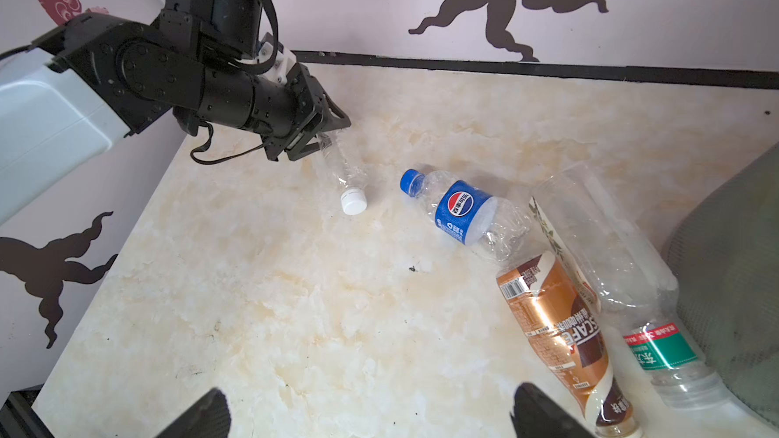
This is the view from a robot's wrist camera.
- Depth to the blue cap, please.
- approx. 37.0 centimeters
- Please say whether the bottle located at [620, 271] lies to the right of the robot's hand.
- yes
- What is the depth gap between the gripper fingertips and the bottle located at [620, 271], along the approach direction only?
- approx. 14.5 centimeters
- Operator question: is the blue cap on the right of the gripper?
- yes
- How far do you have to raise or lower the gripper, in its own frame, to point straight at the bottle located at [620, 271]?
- down by 5.2 centimeters
